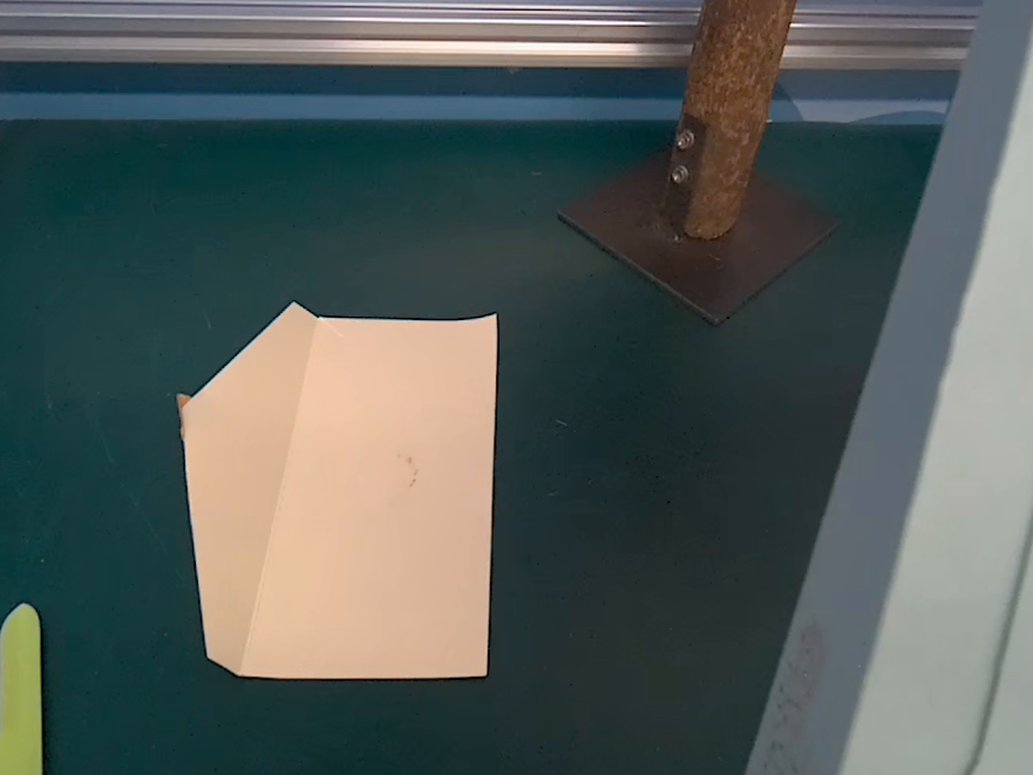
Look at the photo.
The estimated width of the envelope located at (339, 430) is 14.1cm.
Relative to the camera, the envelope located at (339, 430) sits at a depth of 42.1cm.
